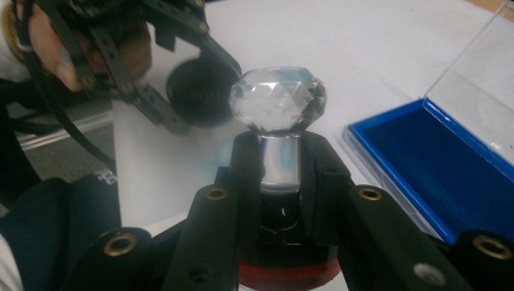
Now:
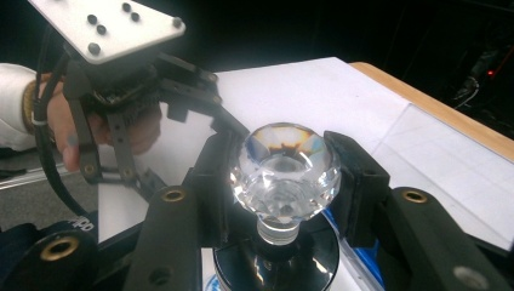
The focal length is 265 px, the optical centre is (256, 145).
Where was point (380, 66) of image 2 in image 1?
out of view
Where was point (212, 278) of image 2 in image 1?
hidden
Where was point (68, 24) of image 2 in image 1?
out of view
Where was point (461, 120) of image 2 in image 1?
out of view
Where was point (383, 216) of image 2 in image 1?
on the gripper
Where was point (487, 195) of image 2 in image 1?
out of view
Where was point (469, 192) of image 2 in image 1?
out of view
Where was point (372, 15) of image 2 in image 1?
out of view
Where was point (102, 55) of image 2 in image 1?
out of view
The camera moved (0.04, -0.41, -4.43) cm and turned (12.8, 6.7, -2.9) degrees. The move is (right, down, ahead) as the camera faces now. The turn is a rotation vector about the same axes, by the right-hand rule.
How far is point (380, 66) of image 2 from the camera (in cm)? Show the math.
Match in image 1: out of view, so can't triangulate
Estimated depth ≈ 142.9 cm
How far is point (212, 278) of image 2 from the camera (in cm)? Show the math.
Match in image 1: hidden, so can't triangulate
Estimated depth ≈ 20.9 cm
